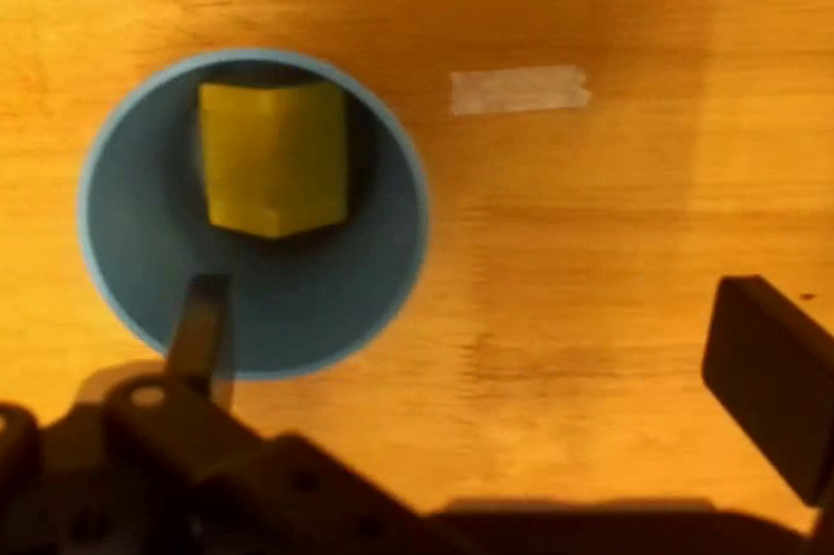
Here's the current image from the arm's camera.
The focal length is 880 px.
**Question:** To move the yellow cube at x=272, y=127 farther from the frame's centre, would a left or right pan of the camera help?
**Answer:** right

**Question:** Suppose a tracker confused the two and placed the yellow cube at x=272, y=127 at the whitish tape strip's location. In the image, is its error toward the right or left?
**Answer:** right

